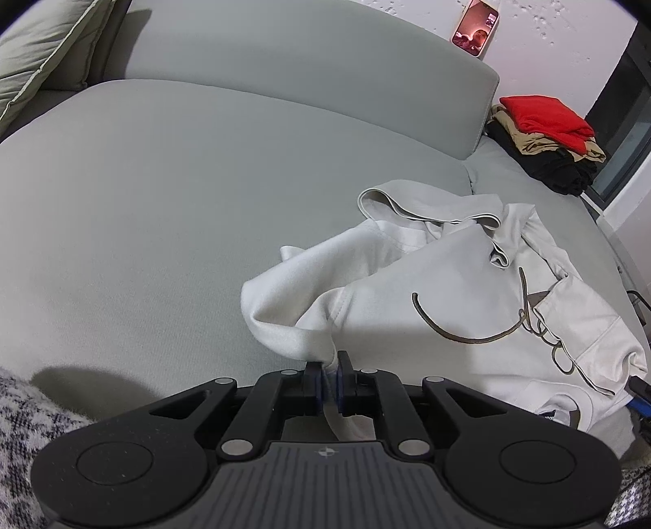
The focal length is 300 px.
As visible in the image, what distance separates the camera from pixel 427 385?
91mm

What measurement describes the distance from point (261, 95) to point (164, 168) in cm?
34.0

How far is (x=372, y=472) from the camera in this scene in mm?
52

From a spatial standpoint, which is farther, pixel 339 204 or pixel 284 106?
pixel 284 106

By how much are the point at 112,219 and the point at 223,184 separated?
4.40 inches

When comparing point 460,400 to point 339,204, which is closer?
point 460,400

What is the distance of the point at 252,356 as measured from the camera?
0.585ft

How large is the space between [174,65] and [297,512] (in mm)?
708

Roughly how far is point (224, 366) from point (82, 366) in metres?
0.093

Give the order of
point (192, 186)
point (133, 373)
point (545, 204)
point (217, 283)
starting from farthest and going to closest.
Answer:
point (545, 204), point (192, 186), point (217, 283), point (133, 373)

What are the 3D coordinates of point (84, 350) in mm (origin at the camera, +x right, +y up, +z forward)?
(-153, -37, 139)

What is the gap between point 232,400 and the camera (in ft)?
0.280

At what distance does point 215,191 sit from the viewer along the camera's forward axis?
0.257 metres

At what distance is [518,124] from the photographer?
0.461 metres

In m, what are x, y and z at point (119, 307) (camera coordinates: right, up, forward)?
(-0.139, -0.012, 0.164)

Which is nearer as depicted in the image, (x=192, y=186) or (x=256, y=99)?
(x=192, y=186)

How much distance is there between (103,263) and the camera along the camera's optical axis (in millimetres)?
175

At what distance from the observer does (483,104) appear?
1.612 feet

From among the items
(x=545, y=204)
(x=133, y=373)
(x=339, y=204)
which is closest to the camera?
(x=133, y=373)

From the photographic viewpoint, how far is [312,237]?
0.263m

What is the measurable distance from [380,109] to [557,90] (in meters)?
0.543

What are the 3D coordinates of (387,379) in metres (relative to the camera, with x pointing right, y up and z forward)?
(0.019, -0.031, 0.100)

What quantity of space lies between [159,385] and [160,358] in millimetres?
17
